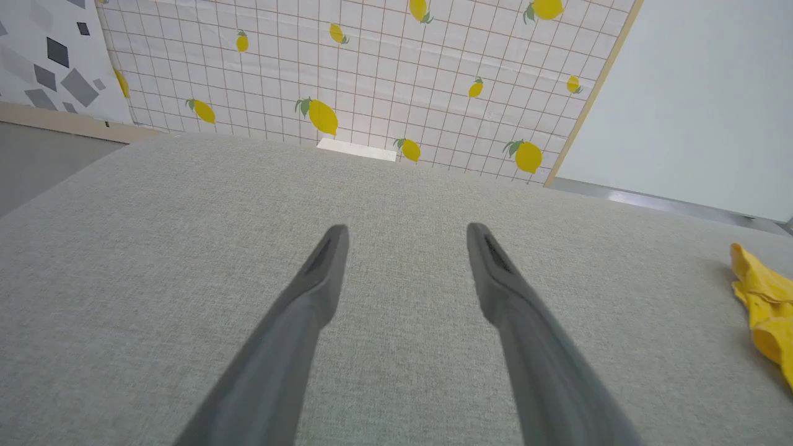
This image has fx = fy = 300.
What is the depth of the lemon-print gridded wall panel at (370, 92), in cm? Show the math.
Physical size ~ 123.6 cm
Edges: (130, 92), (596, 92)
Apparent size = 596 - 130 = 466 px
Depth = focal length * physical size / apparent size = 300 * 123.6 / 466 = 79.6 cm
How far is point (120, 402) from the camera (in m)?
0.12
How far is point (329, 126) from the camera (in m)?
0.83
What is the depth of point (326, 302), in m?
0.08
